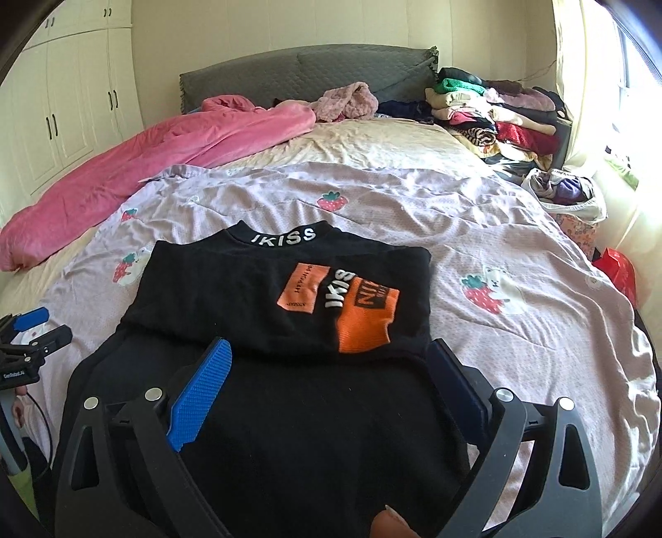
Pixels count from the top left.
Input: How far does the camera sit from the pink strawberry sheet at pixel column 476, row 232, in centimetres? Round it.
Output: Roughly 34 cm
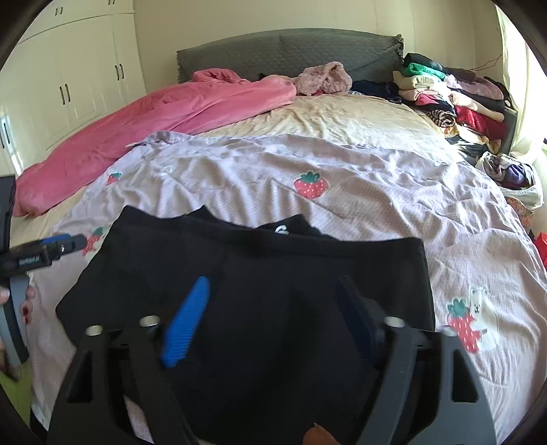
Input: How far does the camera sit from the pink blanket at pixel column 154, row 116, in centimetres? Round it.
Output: Roughly 65 cm
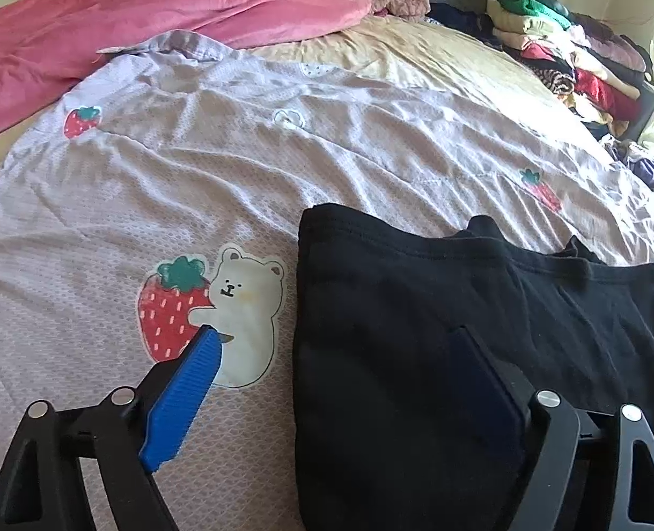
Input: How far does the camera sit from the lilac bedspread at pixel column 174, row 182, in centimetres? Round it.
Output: Roughly 24 cm
